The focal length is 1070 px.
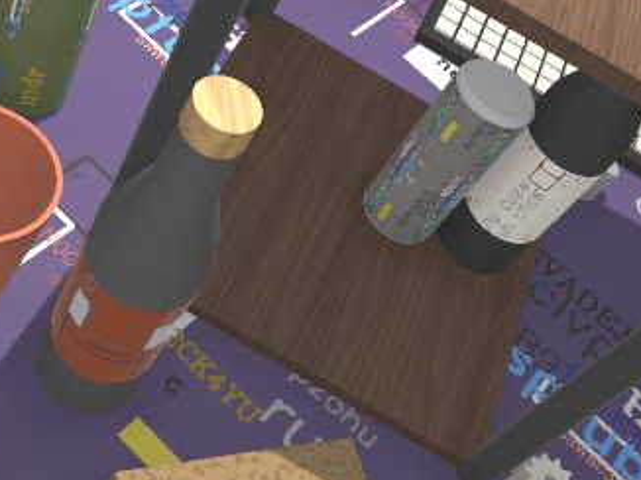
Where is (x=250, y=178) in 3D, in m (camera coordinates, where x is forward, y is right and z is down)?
(0.714, -0.046, -0.041)

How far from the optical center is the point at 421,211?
705 millimetres

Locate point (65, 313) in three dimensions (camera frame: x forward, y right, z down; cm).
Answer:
(53.0, -12.8, 3.7)

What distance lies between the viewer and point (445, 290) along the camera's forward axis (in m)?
0.730

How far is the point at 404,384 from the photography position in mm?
671

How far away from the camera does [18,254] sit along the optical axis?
20.35 inches

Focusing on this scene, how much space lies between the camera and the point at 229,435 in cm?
61.1

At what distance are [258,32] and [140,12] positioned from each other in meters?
0.089

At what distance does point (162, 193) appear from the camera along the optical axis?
1.492ft

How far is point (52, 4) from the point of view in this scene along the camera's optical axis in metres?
0.596

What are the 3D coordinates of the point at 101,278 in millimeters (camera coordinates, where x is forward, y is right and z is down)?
(489, -101, 18)

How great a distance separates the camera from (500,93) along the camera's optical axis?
65.0 cm

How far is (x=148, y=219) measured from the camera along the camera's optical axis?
0.462 m
